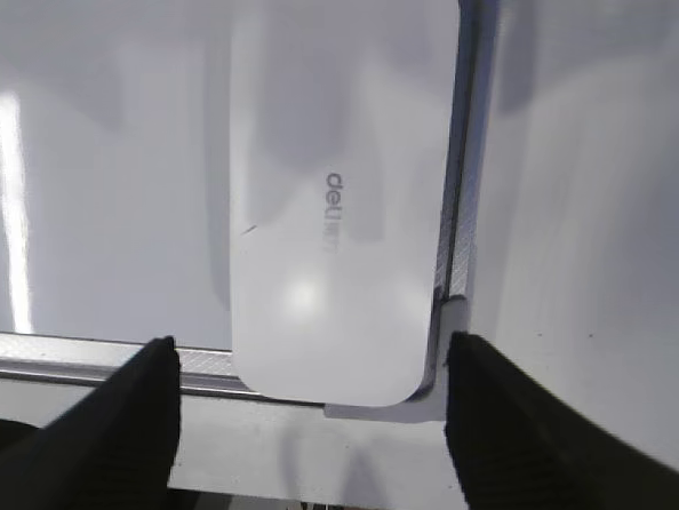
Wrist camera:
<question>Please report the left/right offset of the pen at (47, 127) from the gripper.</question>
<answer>I don't see any pen in this image.</answer>
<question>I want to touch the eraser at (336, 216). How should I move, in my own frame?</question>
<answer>The three-part move needed to put the fingertips on the eraser at (336, 216) is 0.3 inches to the right, 0.6 inches up and 2.0 inches forward.</answer>
